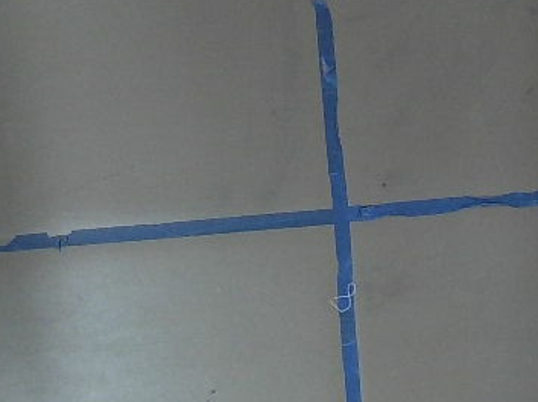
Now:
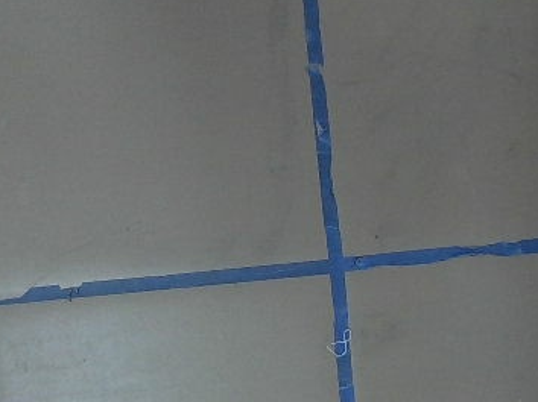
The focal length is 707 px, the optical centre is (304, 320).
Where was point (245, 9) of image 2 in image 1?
out of view
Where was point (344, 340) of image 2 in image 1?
[347, 294]
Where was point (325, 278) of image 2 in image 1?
[329, 228]
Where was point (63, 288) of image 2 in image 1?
[51, 237]
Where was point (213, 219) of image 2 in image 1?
[211, 164]
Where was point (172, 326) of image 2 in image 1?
[167, 278]
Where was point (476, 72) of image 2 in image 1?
[494, 7]
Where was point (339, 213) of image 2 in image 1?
[345, 159]
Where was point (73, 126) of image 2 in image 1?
[60, 61]
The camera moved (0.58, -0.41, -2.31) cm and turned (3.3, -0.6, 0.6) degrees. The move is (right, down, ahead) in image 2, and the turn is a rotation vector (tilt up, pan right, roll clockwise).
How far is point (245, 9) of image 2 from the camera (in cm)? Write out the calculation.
Same point in image 1: out of view, so can't triangulate
Estimated depth ≈ 46.4 cm
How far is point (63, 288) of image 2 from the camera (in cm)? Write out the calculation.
Same point in image 1: (51, 237)
Lens distortion: small
With the camera's turn undone = (51, 237) rotated by (-3.3, 0.6, -0.6) degrees = (60, 281)
Shift in y = 281 − 288 = -7 px, too small to triangulate
Estimated depth ≈ 48.2 cm
